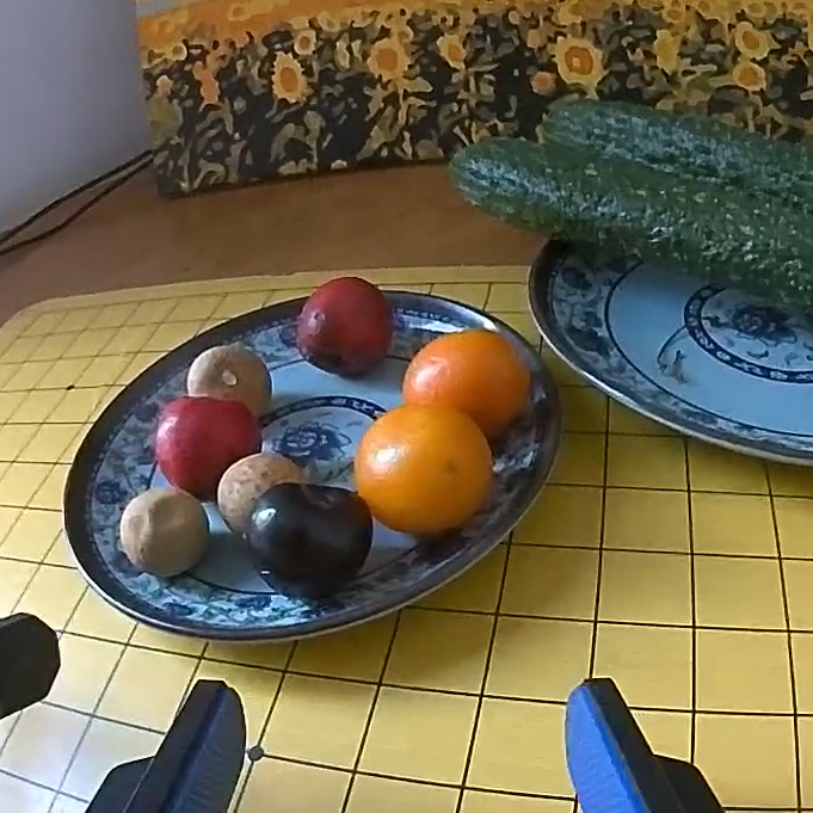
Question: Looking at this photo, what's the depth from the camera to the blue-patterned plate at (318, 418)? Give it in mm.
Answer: 229

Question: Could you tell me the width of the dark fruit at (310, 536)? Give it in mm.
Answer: 29

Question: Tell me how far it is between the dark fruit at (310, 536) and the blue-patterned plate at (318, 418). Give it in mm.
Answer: 76

